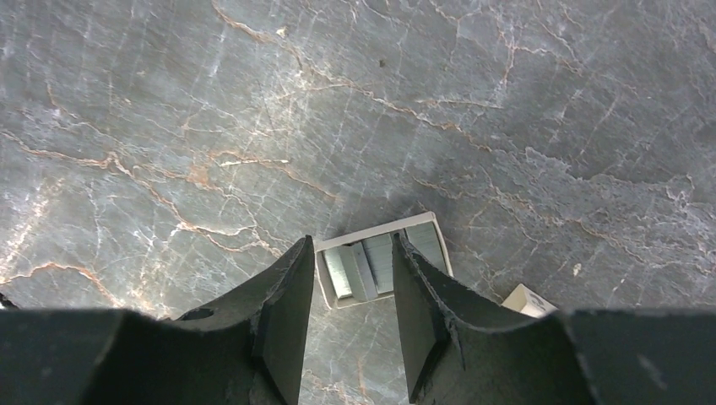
Fingertips to the staples at (376, 263): how far?
about 29 mm
What lateral correction lines the TCP up with the small pale scrap at (525, 299)?
right 75 mm
